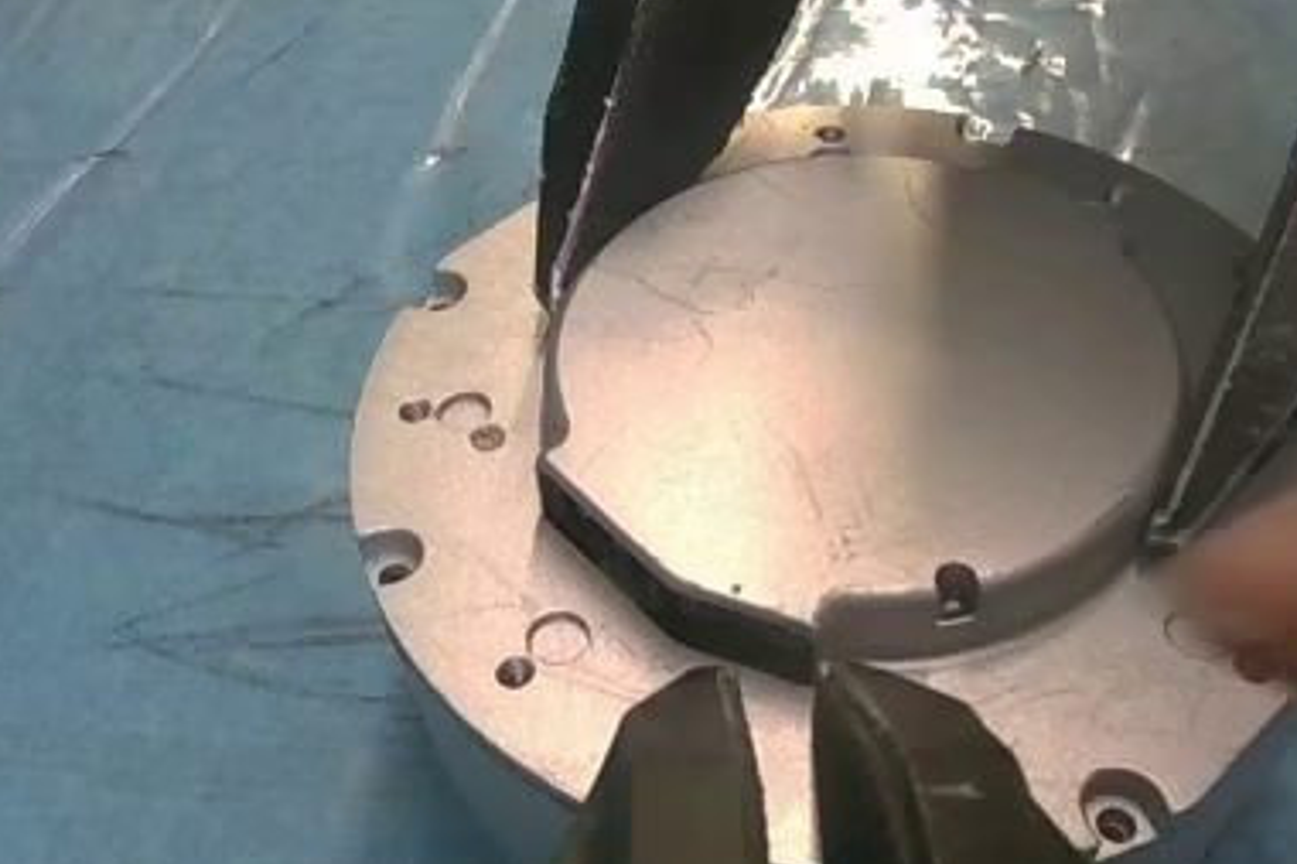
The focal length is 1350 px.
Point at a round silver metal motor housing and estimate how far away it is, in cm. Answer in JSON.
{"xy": [854, 404], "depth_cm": 11.7}
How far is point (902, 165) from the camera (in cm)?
13.6
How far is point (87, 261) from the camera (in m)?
0.209
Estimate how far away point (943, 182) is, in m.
0.134
